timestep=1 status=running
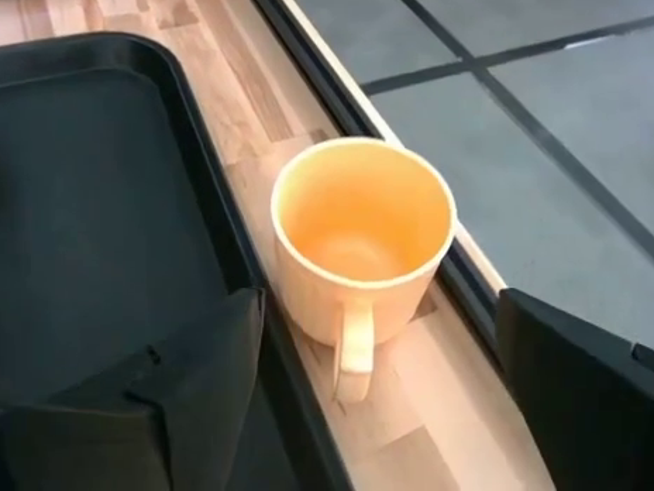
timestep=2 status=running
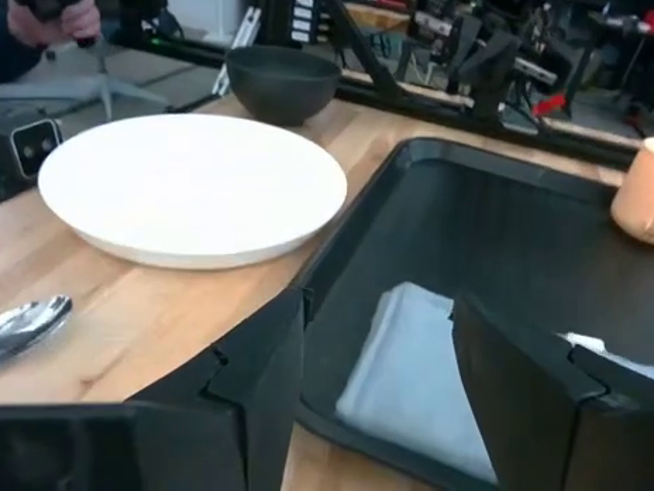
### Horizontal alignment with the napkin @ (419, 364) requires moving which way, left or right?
right

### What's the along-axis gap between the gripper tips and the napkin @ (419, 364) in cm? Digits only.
15.6

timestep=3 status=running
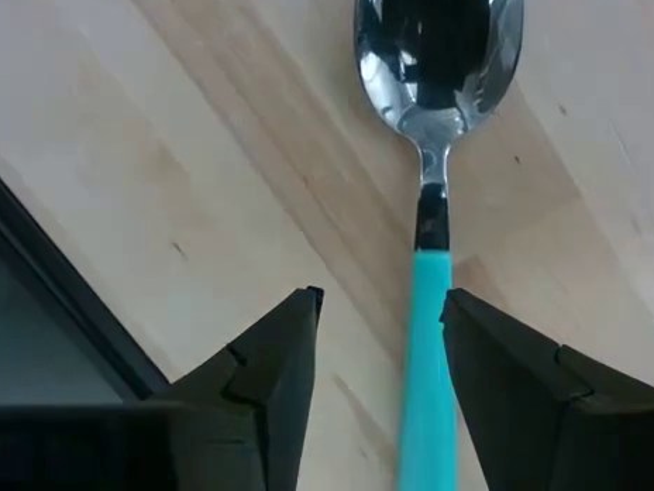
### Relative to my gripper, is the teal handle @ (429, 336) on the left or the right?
right

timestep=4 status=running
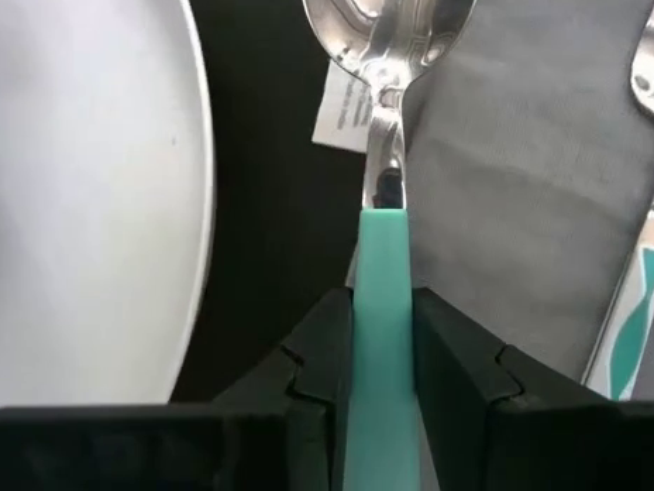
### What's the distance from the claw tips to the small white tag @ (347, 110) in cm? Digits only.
5.8

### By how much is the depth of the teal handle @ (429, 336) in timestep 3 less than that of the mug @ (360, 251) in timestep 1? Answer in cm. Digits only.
17.0

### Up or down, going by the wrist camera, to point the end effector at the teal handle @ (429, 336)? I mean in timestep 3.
down

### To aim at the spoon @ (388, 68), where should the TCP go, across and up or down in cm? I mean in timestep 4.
left by 0.0, up by 5.4

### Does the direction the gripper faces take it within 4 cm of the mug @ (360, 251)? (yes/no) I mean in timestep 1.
No

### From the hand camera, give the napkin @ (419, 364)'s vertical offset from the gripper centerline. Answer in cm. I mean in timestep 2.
down by 12.9

